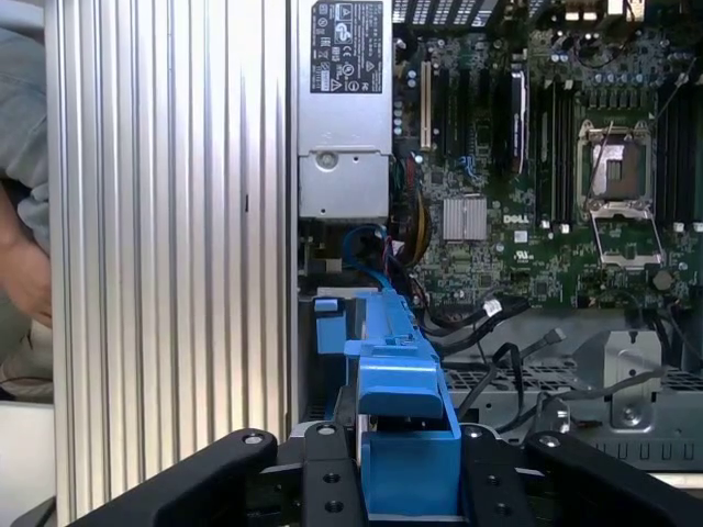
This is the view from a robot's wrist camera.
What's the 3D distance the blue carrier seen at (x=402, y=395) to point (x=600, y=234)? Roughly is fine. 42 centimetres.
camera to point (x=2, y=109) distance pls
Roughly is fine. 54 centimetres.
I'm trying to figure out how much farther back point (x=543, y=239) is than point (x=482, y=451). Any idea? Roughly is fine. 34 centimetres.
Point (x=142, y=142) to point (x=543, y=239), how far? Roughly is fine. 44 centimetres.
